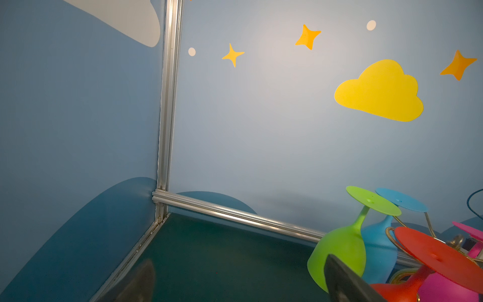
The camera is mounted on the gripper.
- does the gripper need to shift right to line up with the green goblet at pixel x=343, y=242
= Yep.
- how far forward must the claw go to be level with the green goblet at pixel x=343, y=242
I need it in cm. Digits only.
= 13.5
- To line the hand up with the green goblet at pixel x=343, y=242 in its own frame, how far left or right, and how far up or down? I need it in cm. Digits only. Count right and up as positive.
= 17.6, -14.0
